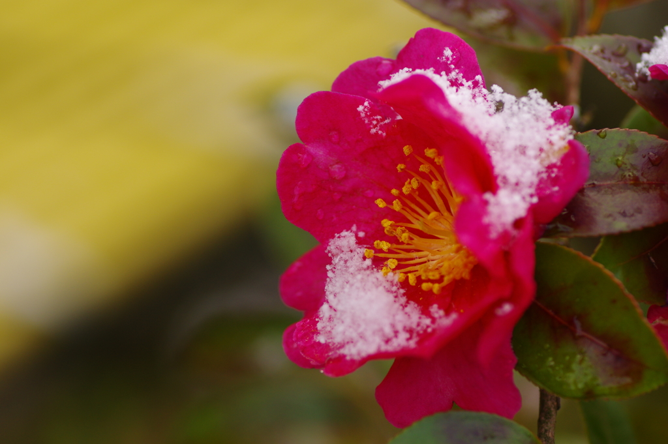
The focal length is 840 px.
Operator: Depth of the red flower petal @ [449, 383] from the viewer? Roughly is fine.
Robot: 13 centimetres.
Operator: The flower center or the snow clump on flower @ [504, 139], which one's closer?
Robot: The snow clump on flower, by the look of it.
